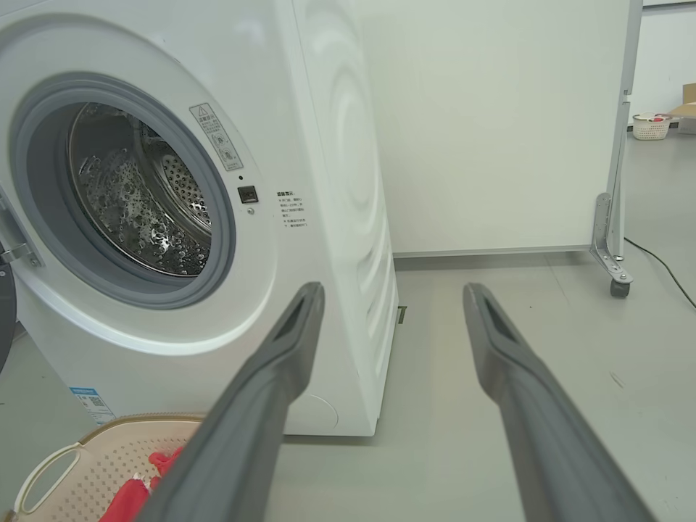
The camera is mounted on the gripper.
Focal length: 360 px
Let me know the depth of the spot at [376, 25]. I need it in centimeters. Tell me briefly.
Estimated at 81.5 centimeters.
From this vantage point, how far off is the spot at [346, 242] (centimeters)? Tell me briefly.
Around 49.6 centimeters.
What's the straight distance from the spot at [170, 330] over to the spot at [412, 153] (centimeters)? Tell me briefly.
70.3 centimeters or so.
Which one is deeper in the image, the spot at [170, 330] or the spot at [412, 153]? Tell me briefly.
My answer is the spot at [412, 153].
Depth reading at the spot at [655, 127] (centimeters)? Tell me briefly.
I'd say 217.5 centimeters.
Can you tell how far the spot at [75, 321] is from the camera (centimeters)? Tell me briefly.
Roughly 58.3 centimeters.
